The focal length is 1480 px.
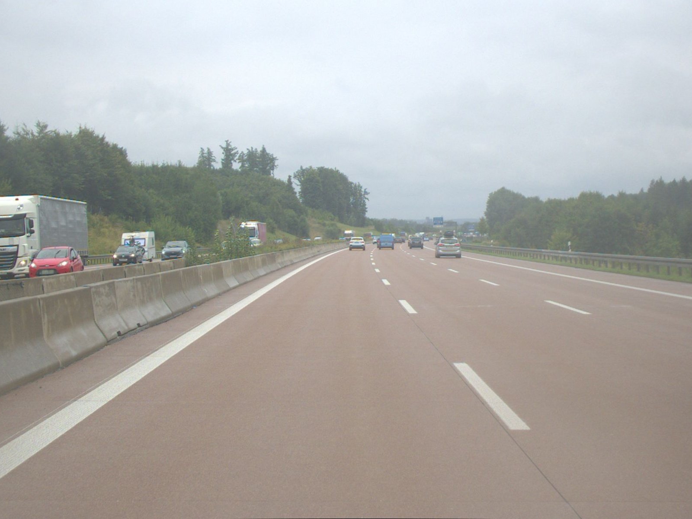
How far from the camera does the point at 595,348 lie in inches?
781

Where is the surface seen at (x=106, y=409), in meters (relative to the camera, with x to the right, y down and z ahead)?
(-2.07, 1.29, 12.84)

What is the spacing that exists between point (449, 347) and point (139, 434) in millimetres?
8941

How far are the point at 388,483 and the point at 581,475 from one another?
126 centimetres

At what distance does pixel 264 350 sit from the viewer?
63.3 ft

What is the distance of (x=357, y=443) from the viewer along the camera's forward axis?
10874 millimetres

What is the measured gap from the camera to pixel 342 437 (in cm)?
1118

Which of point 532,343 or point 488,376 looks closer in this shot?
point 488,376

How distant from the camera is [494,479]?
30.3 ft

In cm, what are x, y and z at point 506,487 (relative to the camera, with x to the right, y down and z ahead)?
(97, 137, 897)

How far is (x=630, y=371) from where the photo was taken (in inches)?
642

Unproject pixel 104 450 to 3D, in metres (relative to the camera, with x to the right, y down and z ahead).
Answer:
(-1.70, 1.33, 10.40)

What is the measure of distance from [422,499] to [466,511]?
0.55 meters

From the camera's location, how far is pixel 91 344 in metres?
18.5

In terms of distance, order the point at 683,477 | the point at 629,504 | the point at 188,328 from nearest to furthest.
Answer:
1. the point at 629,504
2. the point at 683,477
3. the point at 188,328

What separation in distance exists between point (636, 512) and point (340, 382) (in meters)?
7.24

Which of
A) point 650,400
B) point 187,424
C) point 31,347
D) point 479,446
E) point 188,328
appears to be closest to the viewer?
point 479,446

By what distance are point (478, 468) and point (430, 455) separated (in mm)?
481

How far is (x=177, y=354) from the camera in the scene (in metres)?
18.4

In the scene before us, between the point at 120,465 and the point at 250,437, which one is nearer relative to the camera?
the point at 120,465

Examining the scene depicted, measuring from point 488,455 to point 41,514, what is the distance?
3441mm

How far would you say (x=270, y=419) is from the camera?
12.2 meters

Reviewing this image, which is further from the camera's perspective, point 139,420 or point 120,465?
point 139,420
